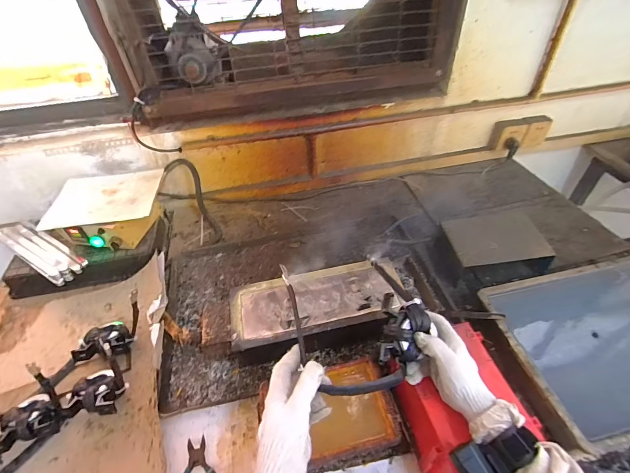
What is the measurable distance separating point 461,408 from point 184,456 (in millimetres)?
442

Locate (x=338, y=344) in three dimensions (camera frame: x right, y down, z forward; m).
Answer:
(0.047, 0.217, 0.661)

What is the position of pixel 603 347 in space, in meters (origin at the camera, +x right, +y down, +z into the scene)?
(0.511, 0.197, 0.581)

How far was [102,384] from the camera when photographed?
0.61 m

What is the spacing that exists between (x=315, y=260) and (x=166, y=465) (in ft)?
1.35

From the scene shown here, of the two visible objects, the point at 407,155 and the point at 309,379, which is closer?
the point at 309,379

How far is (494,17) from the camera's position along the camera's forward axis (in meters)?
0.85

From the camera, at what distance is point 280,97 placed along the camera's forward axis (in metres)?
0.90

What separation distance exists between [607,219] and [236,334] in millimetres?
2708

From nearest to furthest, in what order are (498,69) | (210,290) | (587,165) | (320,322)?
(320,322) < (210,290) < (498,69) < (587,165)

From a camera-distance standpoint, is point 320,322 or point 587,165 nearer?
point 320,322

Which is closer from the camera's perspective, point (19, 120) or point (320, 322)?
point (320, 322)

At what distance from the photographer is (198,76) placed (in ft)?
2.80

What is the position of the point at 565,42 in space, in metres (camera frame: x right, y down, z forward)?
(0.841, -0.648, 1.100)

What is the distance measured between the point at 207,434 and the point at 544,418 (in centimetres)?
57.8

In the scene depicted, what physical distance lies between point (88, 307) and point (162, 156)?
0.44 meters

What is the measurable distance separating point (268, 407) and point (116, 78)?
89.1 centimetres

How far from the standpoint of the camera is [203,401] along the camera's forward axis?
0.60m

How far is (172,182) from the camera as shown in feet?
3.29

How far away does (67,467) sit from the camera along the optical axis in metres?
0.57

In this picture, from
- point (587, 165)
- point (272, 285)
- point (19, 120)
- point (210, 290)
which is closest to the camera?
point (272, 285)

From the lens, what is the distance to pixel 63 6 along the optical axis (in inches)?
29.18

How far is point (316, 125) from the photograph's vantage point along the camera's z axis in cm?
94.3
